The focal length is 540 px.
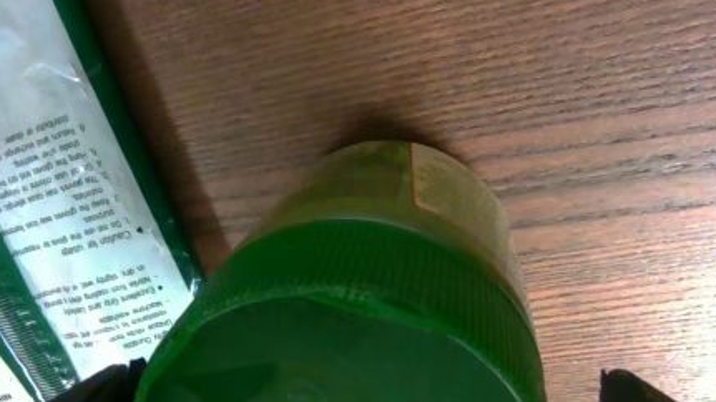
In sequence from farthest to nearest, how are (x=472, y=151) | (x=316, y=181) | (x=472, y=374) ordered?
(x=472, y=151), (x=316, y=181), (x=472, y=374)

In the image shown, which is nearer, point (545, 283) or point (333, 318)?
point (333, 318)

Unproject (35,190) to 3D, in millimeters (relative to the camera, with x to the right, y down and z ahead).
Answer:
(-93, -3, 156)

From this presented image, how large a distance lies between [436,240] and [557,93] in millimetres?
67

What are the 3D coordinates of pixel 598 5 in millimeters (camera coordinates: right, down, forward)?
(58, -47, 128)

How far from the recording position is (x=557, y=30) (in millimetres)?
132

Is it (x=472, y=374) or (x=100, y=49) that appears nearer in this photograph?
(x=472, y=374)

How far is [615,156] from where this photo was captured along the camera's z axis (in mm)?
139

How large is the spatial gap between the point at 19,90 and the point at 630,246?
0.172 m

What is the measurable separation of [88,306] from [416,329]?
131 millimetres

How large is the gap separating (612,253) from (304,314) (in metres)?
0.107

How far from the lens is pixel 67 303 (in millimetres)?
167

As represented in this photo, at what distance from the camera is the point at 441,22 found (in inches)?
5.33

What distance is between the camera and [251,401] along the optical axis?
79mm

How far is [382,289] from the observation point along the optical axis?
0.242 ft

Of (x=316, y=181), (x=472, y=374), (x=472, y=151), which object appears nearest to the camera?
(x=472, y=374)

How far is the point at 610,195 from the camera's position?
143 mm

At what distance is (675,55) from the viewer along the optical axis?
0.129 meters

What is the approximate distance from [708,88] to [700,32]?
14 mm

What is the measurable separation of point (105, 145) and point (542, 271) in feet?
0.418

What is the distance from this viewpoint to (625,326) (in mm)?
154

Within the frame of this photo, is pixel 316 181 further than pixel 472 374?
Yes

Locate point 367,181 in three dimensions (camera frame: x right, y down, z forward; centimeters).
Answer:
(0.2, -0.4, 11.2)
